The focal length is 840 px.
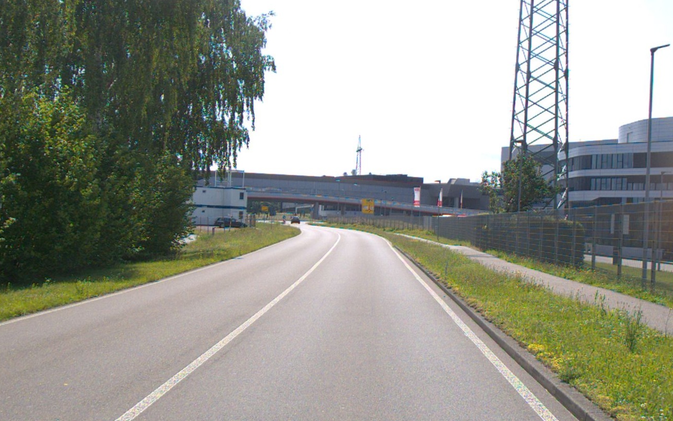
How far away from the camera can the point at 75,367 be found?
8.49 metres

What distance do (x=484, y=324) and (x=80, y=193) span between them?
485 inches

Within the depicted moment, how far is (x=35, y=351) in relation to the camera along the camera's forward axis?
956 cm

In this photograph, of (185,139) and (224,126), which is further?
(224,126)

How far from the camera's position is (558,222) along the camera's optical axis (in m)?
27.6

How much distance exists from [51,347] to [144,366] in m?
1.84

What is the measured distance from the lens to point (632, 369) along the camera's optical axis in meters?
7.09

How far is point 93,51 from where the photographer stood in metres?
25.1

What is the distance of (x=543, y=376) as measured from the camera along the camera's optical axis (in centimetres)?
806

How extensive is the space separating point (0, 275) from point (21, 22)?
6.11m

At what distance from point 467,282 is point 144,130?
1678cm

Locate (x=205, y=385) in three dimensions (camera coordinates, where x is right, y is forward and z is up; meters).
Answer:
(-1.20, 7.65, -1.52)

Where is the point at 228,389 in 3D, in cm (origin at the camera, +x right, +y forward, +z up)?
(-96, 745, -152)

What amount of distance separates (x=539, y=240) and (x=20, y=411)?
2582 cm

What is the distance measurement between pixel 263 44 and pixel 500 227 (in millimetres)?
14109

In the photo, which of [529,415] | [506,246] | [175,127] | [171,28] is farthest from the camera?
[506,246]

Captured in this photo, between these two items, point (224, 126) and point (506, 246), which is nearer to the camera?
point (506, 246)

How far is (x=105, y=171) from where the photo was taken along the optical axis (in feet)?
76.6

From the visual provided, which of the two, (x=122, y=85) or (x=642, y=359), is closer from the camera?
(x=642, y=359)

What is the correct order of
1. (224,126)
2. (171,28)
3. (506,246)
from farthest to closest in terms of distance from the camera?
(224,126) → (506,246) → (171,28)

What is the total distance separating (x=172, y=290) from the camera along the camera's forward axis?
18331 mm

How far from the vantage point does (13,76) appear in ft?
52.3

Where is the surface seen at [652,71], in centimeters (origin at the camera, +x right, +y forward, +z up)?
(1034, 2701, 435)
